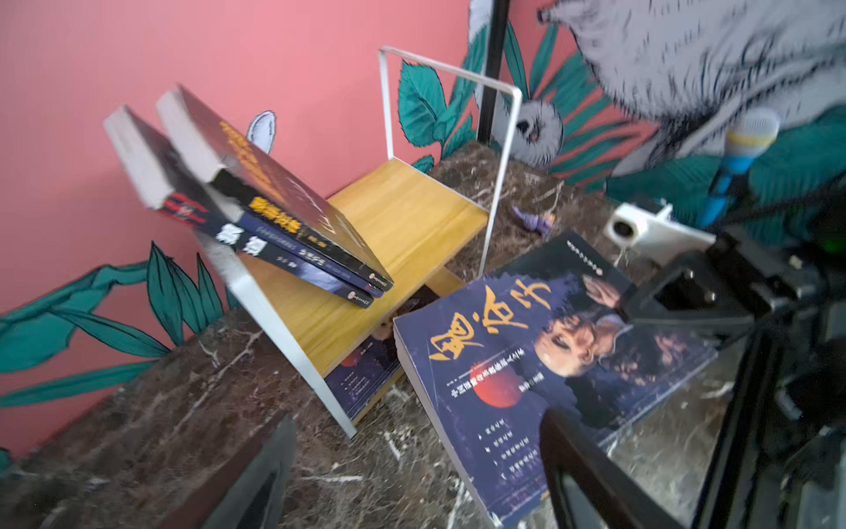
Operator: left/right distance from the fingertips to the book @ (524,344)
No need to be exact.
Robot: Probably 0.09 meters right.
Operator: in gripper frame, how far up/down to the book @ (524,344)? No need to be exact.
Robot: It's 0.08 meters down.
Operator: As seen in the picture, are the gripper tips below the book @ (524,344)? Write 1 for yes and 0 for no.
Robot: 1.
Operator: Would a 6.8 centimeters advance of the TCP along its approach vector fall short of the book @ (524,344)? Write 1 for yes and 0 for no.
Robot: 1
